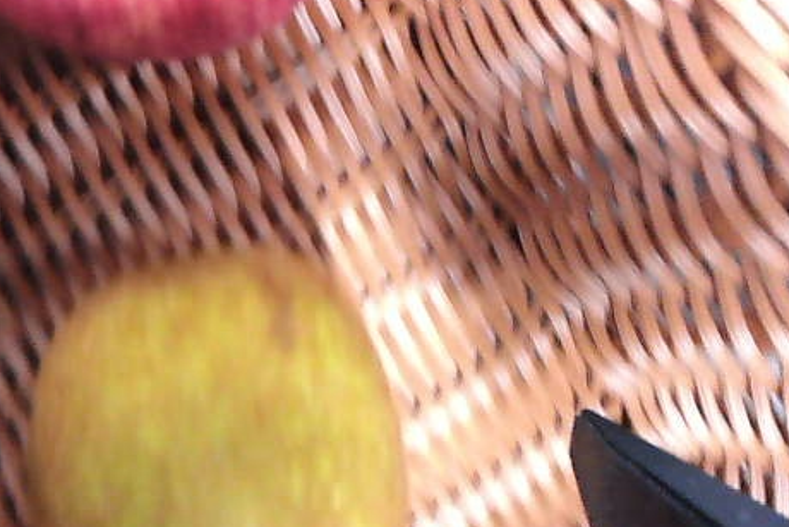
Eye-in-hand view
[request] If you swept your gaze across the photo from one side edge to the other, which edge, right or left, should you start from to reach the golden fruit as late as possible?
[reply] Right.
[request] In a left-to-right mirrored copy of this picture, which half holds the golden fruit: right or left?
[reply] Right.
